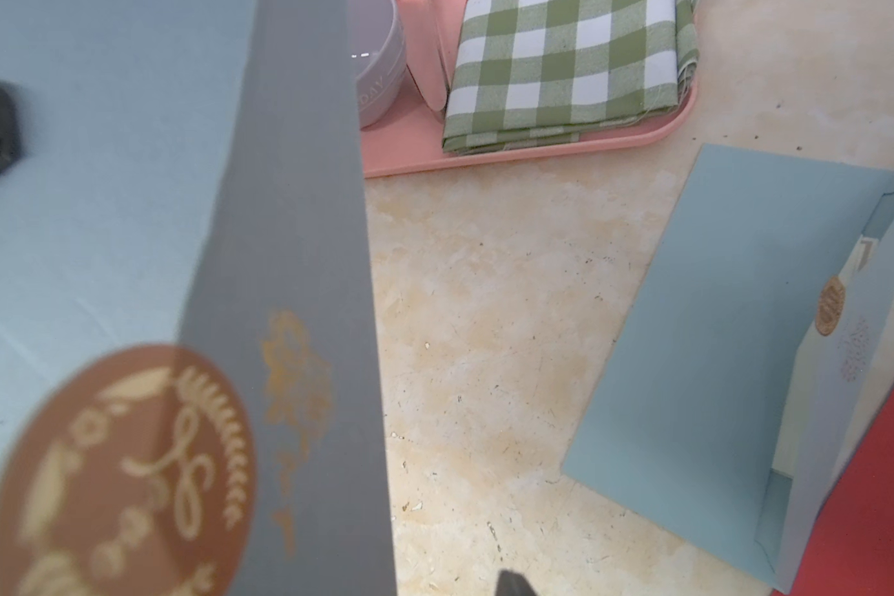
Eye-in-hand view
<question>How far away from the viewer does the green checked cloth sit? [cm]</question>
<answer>approximately 32.3 cm</answer>
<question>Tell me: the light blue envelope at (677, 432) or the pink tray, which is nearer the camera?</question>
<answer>the light blue envelope</answer>
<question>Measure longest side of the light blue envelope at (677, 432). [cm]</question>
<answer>approximately 21.5 cm</answer>
